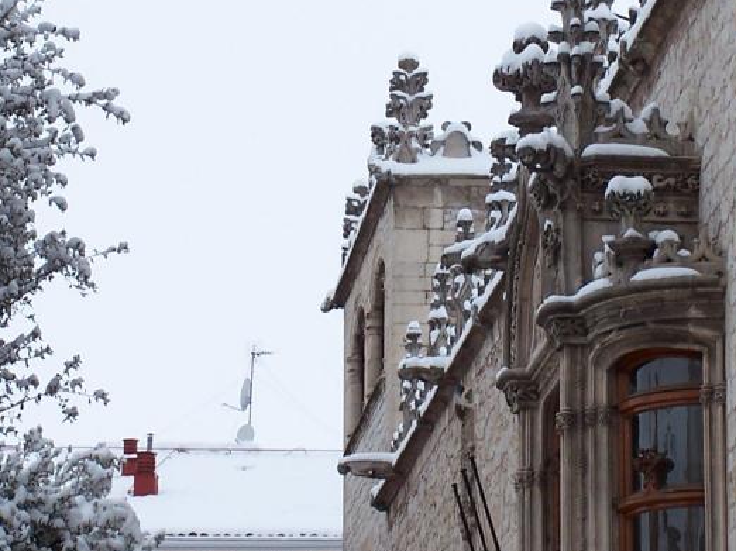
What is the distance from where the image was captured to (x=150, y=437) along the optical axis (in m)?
58.7

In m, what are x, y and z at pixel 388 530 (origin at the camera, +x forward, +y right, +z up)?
(33.90, 0.26, -3.24)

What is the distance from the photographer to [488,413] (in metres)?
25.3

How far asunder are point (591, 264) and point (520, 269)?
2.82 metres

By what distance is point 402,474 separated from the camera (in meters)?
32.0

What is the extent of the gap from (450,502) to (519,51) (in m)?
9.25

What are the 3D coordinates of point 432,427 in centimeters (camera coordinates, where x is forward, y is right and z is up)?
(2946, 71, -168)

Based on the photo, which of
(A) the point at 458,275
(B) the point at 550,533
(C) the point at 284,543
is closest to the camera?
(B) the point at 550,533

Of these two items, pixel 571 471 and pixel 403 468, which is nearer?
pixel 571 471

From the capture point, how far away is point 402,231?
34.7 m

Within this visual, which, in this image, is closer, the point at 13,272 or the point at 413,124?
the point at 13,272

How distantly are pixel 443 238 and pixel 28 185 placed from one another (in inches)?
757

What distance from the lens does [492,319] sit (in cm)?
2485

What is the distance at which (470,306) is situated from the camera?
26447 millimetres

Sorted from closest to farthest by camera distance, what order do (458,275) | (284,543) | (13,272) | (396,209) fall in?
(13,272) → (458,275) → (396,209) → (284,543)

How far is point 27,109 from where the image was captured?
1549 centimetres

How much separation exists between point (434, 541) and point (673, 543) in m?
11.7

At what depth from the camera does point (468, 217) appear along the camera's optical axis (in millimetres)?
27870

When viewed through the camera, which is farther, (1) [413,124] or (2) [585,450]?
(1) [413,124]

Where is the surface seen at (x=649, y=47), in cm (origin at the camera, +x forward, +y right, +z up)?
(1919, 203, 165)

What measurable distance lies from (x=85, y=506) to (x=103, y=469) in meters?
1.00

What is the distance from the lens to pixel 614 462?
57.8 ft

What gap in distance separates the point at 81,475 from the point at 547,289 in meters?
4.93
